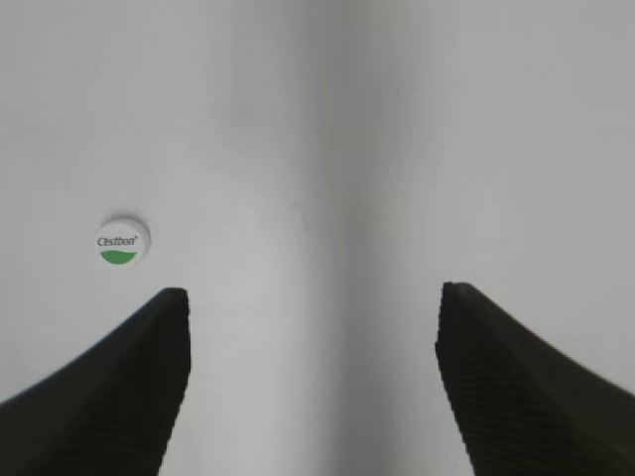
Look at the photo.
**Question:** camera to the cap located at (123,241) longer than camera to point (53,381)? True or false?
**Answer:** true

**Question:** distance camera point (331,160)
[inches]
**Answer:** about 11.7 inches

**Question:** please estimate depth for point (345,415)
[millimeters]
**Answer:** about 329 millimeters

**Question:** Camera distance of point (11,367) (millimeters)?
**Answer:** about 310 millimeters

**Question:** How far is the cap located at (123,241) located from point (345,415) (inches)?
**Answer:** about 7.2 inches

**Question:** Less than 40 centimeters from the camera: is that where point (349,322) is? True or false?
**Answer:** true

